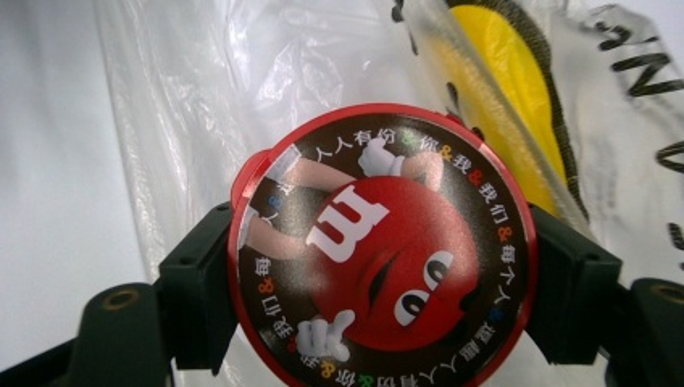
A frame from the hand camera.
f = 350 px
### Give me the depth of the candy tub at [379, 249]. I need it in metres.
The camera is 0.076 metres from the candy tub at [379, 249].

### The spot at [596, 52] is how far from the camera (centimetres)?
11.4 centimetres, roughly.

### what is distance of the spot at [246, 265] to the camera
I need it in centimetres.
7.6 centimetres from the camera.

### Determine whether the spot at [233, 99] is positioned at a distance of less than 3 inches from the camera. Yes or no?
No.

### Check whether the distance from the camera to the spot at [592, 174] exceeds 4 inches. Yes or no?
Yes.

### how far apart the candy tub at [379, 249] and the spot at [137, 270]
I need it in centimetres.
About 14.7 centimetres, straight-line.

